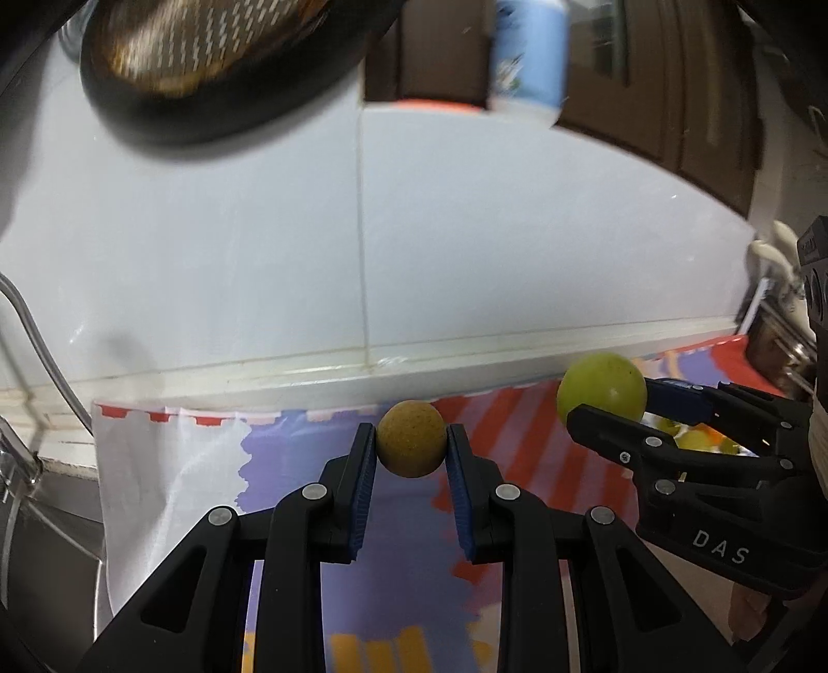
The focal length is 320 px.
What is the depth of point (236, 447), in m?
0.24
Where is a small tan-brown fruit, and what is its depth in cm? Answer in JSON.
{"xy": [412, 428], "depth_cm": 10.7}
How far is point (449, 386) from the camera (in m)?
0.28
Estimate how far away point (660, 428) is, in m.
0.25
